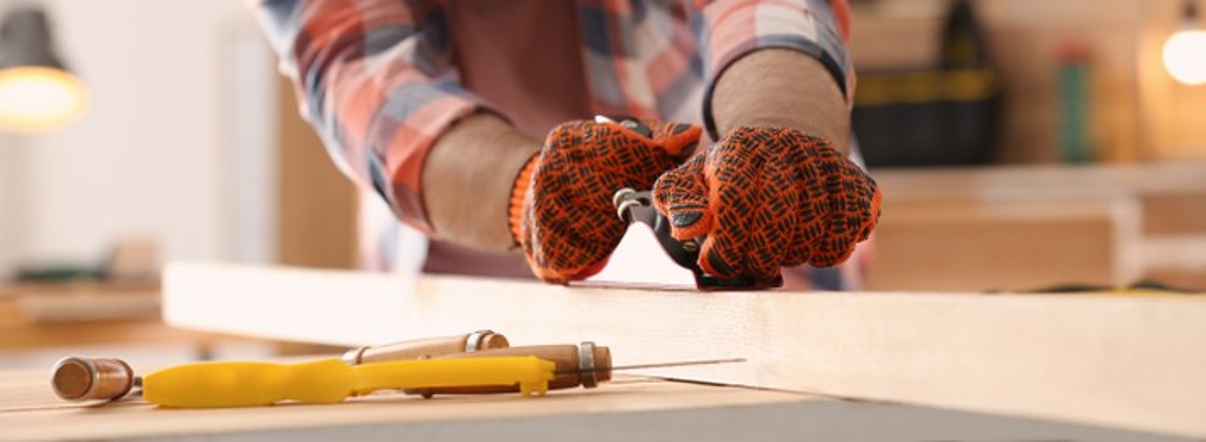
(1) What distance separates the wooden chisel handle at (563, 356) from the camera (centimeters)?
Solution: 133.3 centimeters.
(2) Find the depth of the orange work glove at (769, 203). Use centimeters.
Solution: 141.2 centimeters.
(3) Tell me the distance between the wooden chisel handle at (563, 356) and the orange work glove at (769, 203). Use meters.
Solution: 0.155 meters.
